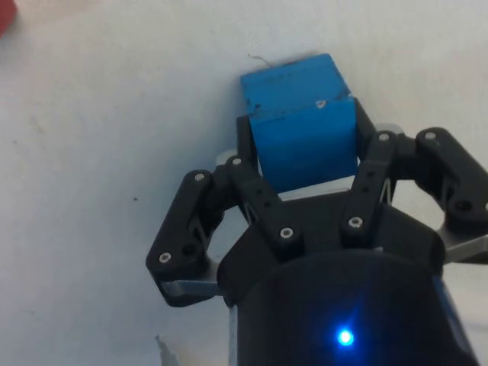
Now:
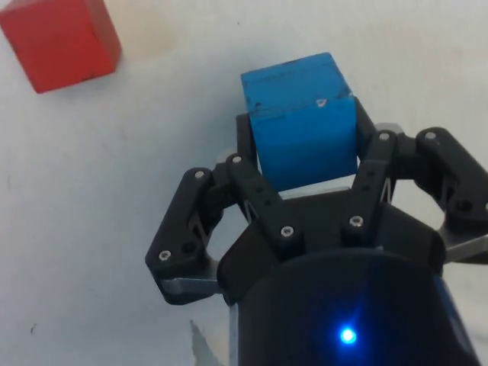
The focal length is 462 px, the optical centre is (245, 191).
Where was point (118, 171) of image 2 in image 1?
[38, 173]
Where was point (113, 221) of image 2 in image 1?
[42, 234]
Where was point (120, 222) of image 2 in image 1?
[51, 234]
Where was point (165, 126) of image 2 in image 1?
[93, 113]
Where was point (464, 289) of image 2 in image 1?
[475, 280]
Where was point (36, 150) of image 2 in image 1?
out of view
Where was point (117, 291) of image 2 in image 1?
[62, 312]
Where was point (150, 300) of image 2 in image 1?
[105, 318]
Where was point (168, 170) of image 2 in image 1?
[106, 168]
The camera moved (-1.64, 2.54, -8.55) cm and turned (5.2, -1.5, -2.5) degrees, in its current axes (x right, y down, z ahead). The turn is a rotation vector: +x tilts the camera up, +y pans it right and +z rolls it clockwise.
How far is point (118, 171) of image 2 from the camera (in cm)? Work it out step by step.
Match in image 1: (38, 173)
Lens distortion: small
With the camera's turn undone = (38, 173) rotated by (-5.2, 1.5, 2.5) degrees = (52, 206)
Shift in x = 52 − 118 = -66 px
Pixels from centre = 52 − 245 = -193 px
Depth = (focal length × move right − pixels from centre × move ahead) ÷ shift = (462 × (-1.64) − (-193) × (-8.55)) ÷ (-66) = (-757.68 − 1650.15) ÷ (-66) = -2407.83 ÷ (-66) = 36.5 cm
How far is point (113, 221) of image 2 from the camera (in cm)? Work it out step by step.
Match in image 1: (42, 234)
Lens distortion: small
With the camera's turn undone = (42, 234) rotated by (-5.2, 1.5, 2.5) degrees = (51, 267)
Shift in x = 51 − 113 = -62 px
Pixels from centre = 51 − 245 = -194 px
Depth = (focal length × move right − pixels from centre × move ahead) ÷ shift = (462 × (-1.64) − (-194) × (-8.55)) ÷ (-62) = (-757.68 − 1658.7) ÷ (-62) = -2416.38 ÷ (-62) = 39.0 cm
